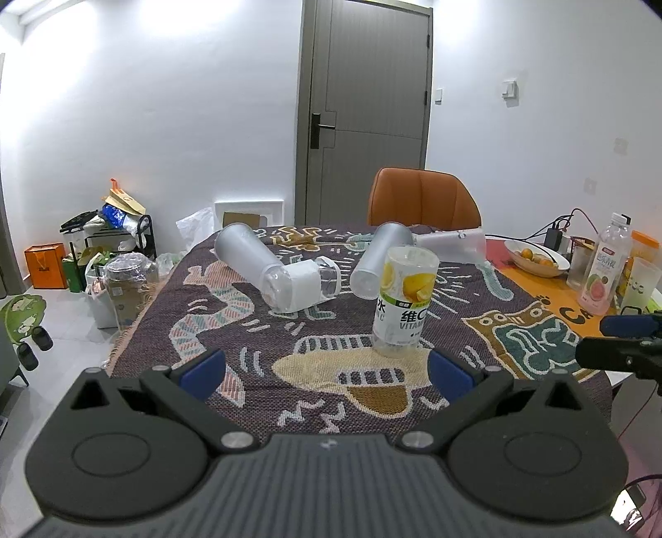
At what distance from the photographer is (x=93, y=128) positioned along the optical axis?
1.413 m

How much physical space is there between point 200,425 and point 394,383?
0.955 feet

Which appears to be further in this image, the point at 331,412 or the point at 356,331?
the point at 356,331

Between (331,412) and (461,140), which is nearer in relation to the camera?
(331,412)

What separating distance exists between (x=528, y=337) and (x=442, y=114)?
168.7cm

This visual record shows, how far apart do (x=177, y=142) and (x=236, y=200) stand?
1.779 ft

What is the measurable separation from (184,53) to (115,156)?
2.615 feet

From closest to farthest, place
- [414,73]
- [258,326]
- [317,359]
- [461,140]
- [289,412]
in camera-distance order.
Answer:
[289,412], [317,359], [258,326], [461,140], [414,73]

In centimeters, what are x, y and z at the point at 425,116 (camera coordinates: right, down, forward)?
(64.6, -106.6, 176.8)

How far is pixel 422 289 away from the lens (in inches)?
12.22

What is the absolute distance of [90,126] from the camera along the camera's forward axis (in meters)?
1.401

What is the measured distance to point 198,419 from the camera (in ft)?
0.211

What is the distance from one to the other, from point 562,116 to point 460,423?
124.5cm

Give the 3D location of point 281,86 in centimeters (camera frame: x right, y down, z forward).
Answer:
(-27.4, -114.0, 157.4)

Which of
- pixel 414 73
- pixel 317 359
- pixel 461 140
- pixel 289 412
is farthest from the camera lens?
pixel 414 73

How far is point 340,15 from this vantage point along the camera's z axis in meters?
1.403

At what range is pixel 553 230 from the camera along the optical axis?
2.286 feet

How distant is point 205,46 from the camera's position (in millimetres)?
1369

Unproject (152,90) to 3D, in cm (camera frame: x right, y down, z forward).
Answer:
(-109.1, -116.0, 141.7)

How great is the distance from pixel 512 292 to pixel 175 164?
74.48 inches

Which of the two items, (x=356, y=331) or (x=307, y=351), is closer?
(x=307, y=351)

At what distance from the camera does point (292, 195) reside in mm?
1886

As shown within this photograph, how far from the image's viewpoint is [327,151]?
1.795 m
